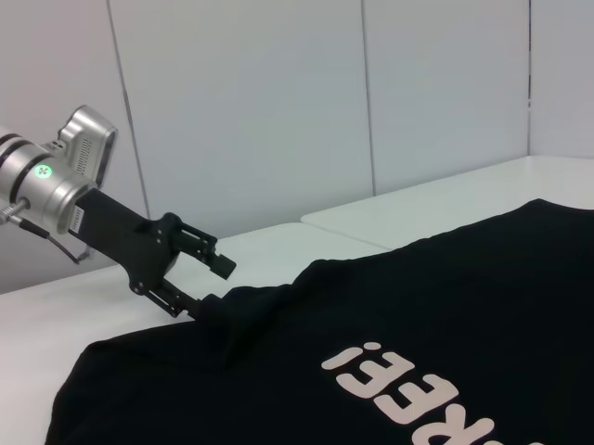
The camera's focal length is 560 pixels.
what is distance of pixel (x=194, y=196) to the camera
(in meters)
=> Close to 0.861 m.
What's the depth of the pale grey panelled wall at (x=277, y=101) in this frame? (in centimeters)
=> I'd estimate 89.3 cm.
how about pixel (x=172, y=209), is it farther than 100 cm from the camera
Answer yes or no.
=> no
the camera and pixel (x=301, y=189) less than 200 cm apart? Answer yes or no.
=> yes
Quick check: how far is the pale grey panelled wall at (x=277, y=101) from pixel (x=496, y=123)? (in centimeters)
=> approx 47.6 cm
